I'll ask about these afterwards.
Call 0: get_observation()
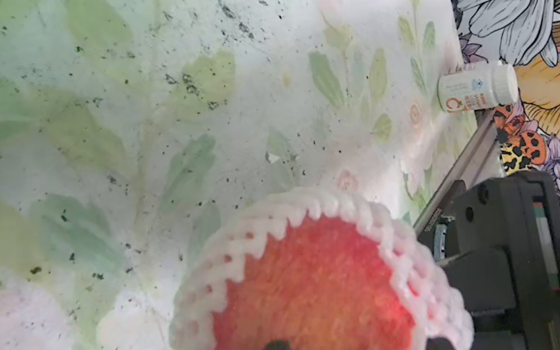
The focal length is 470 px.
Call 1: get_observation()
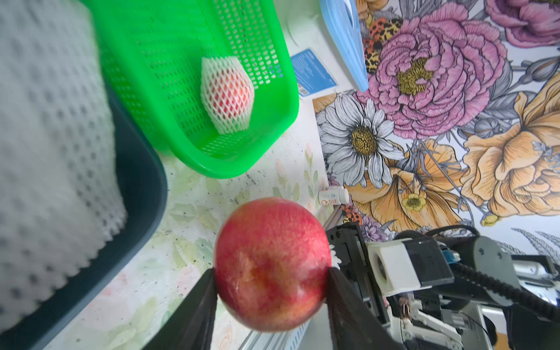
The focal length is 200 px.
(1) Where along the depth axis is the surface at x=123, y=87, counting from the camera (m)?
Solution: Roughly 0.15 m
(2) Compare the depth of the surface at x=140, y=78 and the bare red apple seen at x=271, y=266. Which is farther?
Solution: The surface at x=140, y=78
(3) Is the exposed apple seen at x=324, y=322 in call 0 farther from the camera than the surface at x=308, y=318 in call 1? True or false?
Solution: True
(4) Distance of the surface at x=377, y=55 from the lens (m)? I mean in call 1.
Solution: Roughly 0.63 m
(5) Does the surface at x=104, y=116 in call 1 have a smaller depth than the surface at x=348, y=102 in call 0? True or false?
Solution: True
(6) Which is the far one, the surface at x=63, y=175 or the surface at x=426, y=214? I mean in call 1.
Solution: The surface at x=426, y=214
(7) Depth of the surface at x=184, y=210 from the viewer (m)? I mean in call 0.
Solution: Roughly 0.24 m
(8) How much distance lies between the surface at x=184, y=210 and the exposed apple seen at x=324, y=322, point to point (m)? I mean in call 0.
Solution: Roughly 0.15 m
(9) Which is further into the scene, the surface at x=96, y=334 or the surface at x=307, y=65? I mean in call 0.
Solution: The surface at x=307, y=65
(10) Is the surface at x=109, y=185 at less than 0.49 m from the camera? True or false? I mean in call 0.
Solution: True
